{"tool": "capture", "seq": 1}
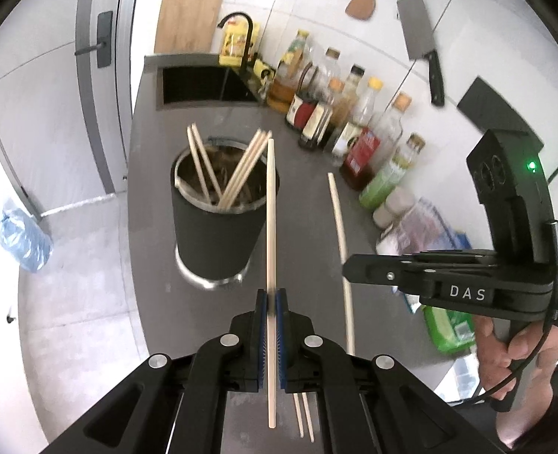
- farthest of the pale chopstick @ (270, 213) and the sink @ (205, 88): The sink
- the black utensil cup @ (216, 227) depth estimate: 20.2 centimetres
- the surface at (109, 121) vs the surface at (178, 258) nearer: The surface at (178, 258)
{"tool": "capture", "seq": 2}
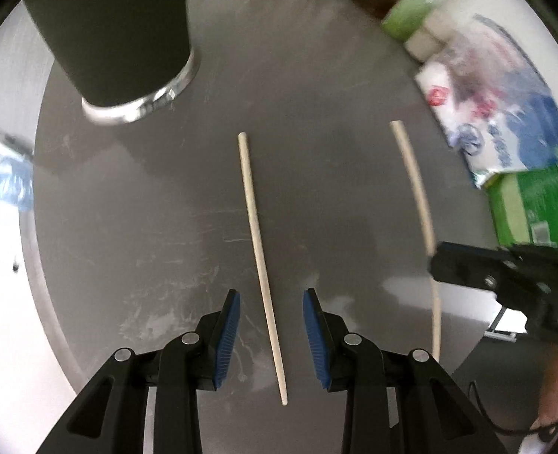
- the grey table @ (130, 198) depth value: 13.4 centimetres
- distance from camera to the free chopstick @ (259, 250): 14.4 centimetres
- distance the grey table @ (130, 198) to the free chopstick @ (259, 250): 9.7 centimetres
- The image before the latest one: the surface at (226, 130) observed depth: 52.9 centimetres
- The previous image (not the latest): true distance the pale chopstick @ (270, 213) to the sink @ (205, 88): 73.6 centimetres
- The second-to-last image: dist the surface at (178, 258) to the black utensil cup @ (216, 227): 14.4 centimetres
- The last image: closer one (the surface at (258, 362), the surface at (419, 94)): The surface at (258, 362)
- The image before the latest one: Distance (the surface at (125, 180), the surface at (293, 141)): 121.2 centimetres
